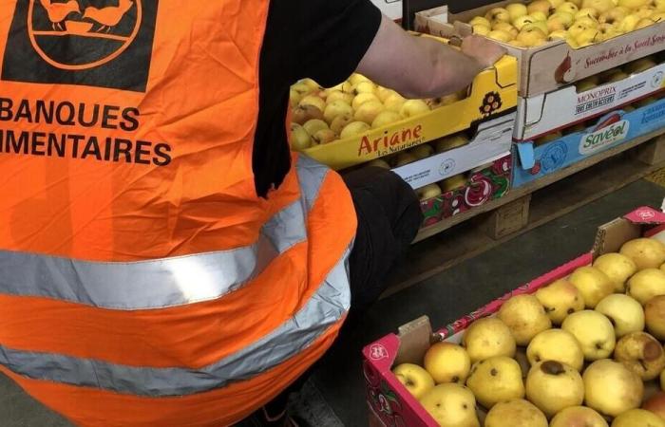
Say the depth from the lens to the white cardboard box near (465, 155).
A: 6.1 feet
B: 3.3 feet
A
